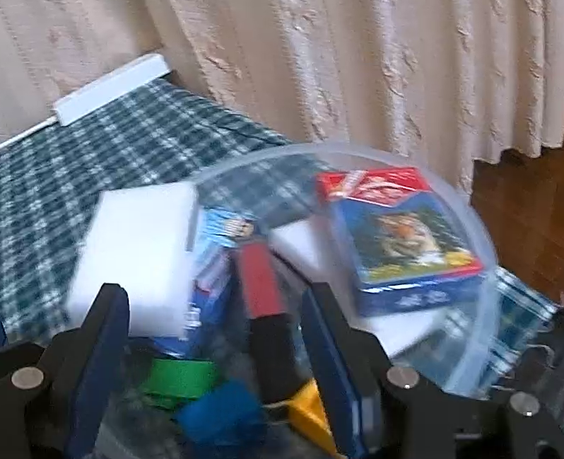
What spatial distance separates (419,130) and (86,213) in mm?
811

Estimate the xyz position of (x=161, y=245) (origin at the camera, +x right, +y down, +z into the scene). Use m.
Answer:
(-0.060, 0.009, 0.212)

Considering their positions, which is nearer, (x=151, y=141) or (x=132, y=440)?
(x=132, y=440)

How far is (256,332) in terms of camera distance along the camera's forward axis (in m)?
0.201

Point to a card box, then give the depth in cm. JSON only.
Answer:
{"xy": [403, 245], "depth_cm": 18.7}

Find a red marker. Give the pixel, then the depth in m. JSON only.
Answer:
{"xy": [258, 280], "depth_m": 0.218}

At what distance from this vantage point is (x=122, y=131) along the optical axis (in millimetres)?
467

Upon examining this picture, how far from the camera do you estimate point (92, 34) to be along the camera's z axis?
1.715 feet

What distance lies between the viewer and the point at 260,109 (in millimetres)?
683

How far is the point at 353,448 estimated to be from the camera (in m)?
0.075

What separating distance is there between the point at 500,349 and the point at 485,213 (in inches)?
44.68

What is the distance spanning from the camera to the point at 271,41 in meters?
0.580

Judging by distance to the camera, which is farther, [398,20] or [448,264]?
[398,20]

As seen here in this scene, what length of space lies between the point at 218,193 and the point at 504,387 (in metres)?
0.216

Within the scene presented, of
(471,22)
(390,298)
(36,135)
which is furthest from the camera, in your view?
(471,22)

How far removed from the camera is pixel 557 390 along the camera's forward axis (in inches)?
6.29

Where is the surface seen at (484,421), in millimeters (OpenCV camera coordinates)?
(42, 39, 76)

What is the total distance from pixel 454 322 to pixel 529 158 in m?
1.360

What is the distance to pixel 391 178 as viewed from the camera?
0.230 m
